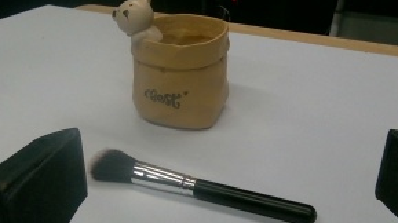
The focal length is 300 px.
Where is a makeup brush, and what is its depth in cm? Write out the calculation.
Position in the image: (201, 188)
Endpoints: (94, 162), (316, 211)
Size in the image = √((316 − 94)² + (211 − 162)²) = 227 px
True size ≈ 14.6 cm
Distance = focal length × true size ÷ size in the image = 300 × 14.6 ÷ 227 = 19.3 cm
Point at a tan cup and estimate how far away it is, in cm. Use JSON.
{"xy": [180, 70], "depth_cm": 21.8}
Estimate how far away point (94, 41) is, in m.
0.434
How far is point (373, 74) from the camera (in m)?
0.323
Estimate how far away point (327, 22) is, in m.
1.604
